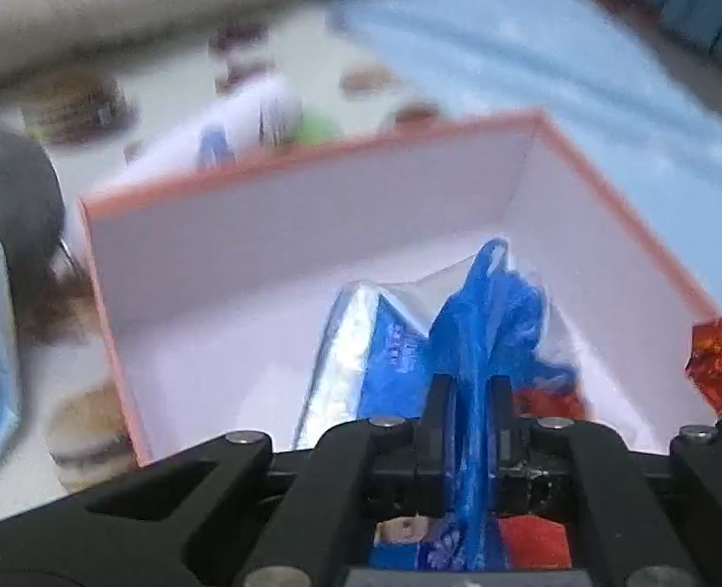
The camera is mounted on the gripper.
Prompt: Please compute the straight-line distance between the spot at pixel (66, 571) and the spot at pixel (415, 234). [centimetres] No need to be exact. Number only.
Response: 41

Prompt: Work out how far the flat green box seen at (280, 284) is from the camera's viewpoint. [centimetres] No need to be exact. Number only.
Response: Flat green box not found

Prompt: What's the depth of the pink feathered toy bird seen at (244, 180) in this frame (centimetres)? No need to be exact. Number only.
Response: Can't see any pink feathered toy bird

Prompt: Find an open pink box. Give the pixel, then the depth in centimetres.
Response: (317, 251), 43 cm

